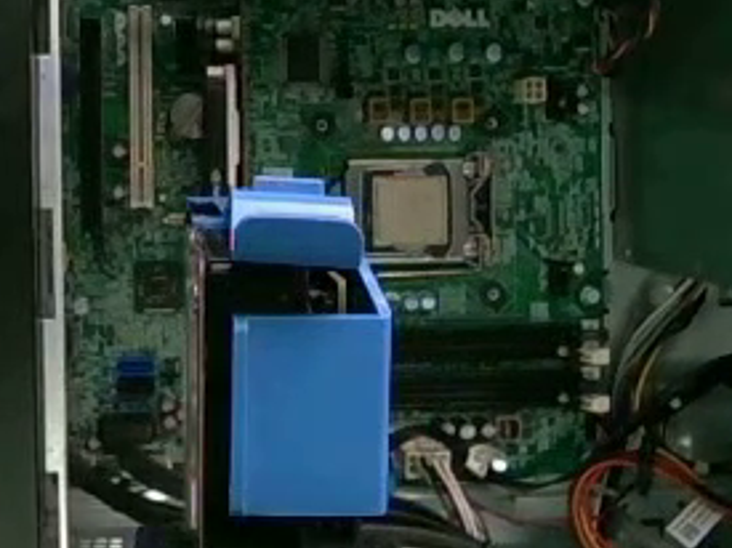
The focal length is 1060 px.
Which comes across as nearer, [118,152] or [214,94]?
[214,94]

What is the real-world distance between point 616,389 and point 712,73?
15.0 centimetres

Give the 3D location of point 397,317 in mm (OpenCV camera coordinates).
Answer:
(12, 18, 470)

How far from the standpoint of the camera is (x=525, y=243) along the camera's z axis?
478 mm

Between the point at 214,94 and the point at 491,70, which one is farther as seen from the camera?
the point at 491,70

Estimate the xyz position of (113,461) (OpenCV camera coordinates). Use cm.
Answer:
(-10.3, 7.6, 42.7)

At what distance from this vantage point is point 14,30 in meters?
0.280

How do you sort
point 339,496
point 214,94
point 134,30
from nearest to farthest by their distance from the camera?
point 339,496, point 214,94, point 134,30

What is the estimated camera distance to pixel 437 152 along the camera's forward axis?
1.530ft

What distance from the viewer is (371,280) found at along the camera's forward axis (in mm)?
141

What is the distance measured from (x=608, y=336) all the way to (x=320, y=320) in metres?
0.382

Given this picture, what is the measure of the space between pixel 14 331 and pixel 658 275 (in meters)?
0.313

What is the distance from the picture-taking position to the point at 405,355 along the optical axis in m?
0.468

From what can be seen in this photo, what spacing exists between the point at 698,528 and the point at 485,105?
19.3cm

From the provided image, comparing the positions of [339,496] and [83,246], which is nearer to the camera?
[339,496]

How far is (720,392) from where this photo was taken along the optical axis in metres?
0.512

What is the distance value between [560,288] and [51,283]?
0.829 ft

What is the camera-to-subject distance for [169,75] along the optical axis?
437 mm

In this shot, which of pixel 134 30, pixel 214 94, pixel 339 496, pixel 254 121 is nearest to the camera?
pixel 339 496

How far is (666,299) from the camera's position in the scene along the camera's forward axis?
1.585ft

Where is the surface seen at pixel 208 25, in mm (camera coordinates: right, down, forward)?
(-67, -106, 437)

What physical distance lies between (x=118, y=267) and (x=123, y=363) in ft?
0.133

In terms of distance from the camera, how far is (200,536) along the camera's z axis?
14.0cm
